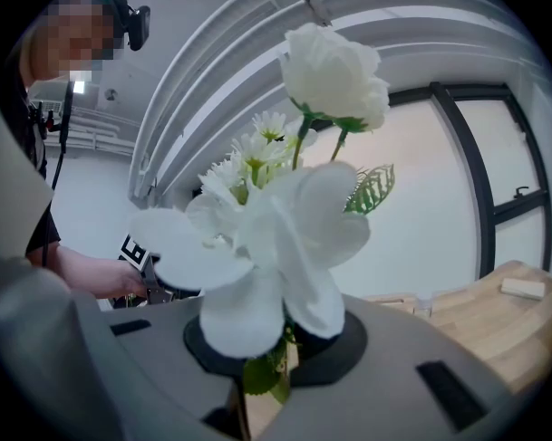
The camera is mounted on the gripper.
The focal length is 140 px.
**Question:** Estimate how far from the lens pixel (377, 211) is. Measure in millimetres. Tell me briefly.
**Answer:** Relative to the camera, pixel (377, 211) sits at a depth of 696 mm.

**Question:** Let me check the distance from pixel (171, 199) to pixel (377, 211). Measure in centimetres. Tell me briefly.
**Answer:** A straight line from pixel (171, 199) to pixel (377, 211) would be 218.1 cm long.

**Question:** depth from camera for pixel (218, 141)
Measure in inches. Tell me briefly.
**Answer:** From the viewpoint of this photo, pixel (218, 141) is 37.8 in away.

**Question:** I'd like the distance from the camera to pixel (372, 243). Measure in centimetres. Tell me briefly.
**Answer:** The distance between the lens and pixel (372, 243) is 71.6 cm.

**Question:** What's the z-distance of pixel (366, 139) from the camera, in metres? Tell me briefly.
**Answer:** The camera is separated from pixel (366, 139) by 0.698 m.

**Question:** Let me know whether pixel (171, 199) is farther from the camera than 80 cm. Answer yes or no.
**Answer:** Yes

